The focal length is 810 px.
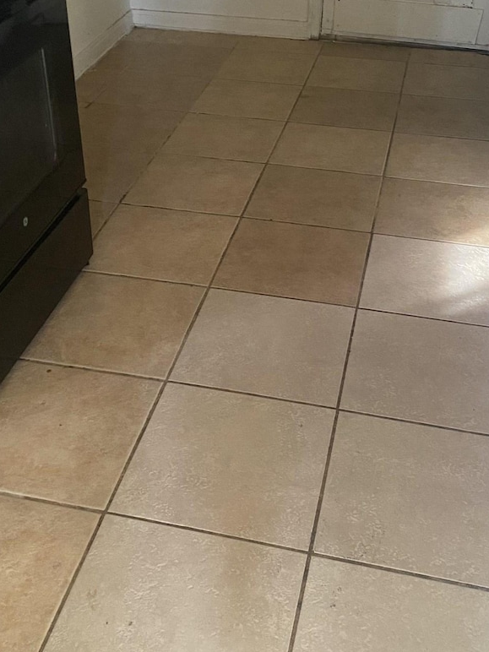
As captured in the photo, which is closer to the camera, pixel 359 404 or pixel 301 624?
pixel 301 624

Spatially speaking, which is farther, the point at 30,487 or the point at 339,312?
the point at 339,312

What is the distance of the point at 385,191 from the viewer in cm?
264

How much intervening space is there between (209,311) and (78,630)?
3.00 feet

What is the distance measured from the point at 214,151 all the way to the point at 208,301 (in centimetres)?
94

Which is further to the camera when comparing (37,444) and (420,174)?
(420,174)

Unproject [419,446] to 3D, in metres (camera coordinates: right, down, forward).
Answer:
(0.36, 0.25, 1.73)

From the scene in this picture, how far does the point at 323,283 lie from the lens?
7.25ft

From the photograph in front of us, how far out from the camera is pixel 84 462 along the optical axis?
1.68 m

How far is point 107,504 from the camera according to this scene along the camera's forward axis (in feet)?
5.23

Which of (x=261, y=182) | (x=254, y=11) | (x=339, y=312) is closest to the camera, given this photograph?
(x=339, y=312)

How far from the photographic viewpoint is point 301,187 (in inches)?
105

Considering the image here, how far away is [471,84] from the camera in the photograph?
340 cm

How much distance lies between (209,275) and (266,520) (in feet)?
2.77

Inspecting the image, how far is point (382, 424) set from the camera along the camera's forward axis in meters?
1.78

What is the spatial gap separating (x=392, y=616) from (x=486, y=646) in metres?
0.15

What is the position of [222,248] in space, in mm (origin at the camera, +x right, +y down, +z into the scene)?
(-64, -226, 2350)

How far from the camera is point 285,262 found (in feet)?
7.53

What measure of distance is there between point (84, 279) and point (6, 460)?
67 centimetres

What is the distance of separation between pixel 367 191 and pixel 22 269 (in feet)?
4.09

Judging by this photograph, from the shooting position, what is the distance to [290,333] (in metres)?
2.03

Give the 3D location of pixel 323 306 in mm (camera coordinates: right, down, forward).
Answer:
(206, -54, 2124)

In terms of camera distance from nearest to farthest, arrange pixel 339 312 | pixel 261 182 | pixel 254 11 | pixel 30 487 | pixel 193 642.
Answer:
1. pixel 193 642
2. pixel 30 487
3. pixel 339 312
4. pixel 261 182
5. pixel 254 11
